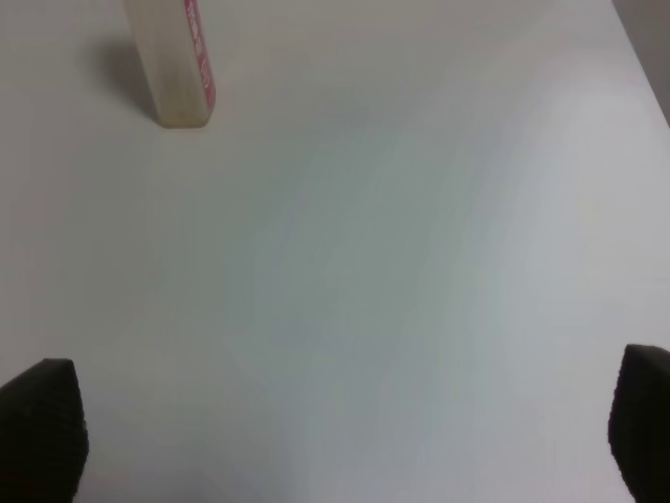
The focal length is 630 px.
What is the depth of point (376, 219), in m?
0.437
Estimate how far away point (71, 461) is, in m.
0.114
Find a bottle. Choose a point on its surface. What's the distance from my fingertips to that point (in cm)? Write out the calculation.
Where the fingertips would meet: pixel (357, 417), depth: about 12.0 cm
Bottle: pixel (165, 26), depth: about 42.7 cm
Ahead = object depth - fingertip depth = 42.7 - 12.0 = 30.7 cm
Right of the fingertips: about -11.7 cm
Down from the fingertips: about -18.4 cm
Total distance = sqrt(ahead^2 + right^2 + down^2) = sqrt(30.7^2 + (-11.7)^2 + (-18.4)^2) = 37.7 cm
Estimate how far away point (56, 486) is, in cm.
10.8
